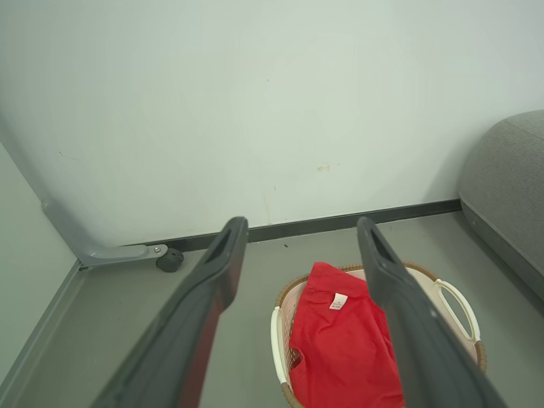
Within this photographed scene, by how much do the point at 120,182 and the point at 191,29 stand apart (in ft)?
1.215

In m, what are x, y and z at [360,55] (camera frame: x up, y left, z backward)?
(0.302, -0.180, -0.548)

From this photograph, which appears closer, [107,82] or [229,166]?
[107,82]

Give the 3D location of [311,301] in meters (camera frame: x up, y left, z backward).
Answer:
(-0.178, -0.073, -0.486)

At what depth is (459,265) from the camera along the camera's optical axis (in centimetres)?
64.0

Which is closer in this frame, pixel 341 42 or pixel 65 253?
pixel 341 42

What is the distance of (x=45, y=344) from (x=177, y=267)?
307 mm

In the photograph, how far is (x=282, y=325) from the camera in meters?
0.445

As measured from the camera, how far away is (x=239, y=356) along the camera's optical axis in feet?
1.767

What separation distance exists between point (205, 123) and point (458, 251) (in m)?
0.709

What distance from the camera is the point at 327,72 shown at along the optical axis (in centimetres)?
56.3

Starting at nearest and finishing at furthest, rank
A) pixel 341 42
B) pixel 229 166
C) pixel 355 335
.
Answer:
pixel 355 335, pixel 341 42, pixel 229 166

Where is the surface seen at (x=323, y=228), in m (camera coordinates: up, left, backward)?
(-0.073, -0.154, -0.787)

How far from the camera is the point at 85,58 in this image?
52.5 cm

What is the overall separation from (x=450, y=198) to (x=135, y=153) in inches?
33.61

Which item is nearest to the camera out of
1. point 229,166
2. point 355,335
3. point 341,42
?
point 355,335

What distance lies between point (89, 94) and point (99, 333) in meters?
0.503

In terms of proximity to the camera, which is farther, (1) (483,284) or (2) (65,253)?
(2) (65,253)

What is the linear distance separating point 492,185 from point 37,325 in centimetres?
101.8

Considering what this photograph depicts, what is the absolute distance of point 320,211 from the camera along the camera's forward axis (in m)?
0.763

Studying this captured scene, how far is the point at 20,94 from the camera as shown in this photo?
0.549 metres

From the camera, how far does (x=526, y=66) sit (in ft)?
1.850

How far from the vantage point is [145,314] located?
64.0 cm
